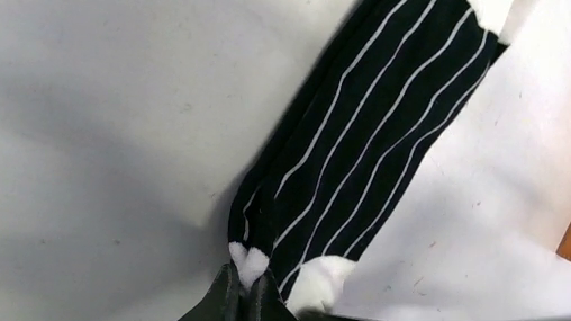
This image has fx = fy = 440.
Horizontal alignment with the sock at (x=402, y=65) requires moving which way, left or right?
Right

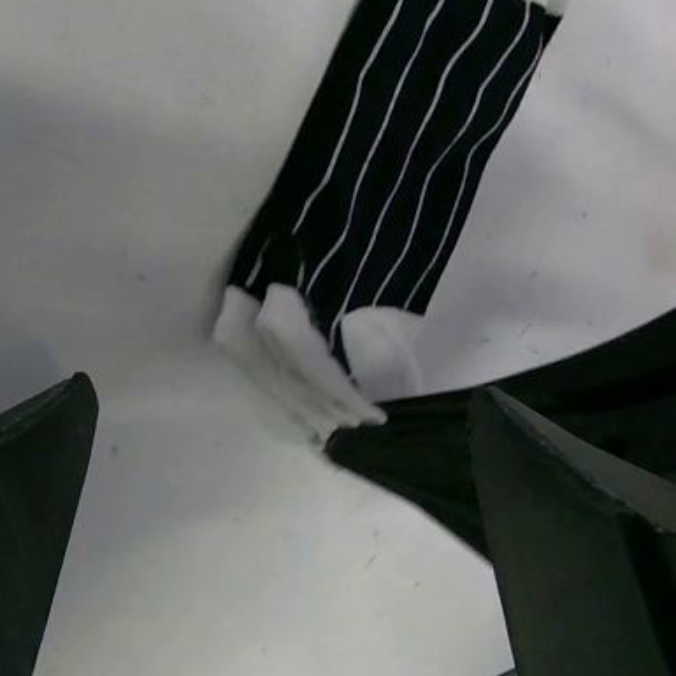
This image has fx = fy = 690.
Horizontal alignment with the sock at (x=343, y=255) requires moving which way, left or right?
Right

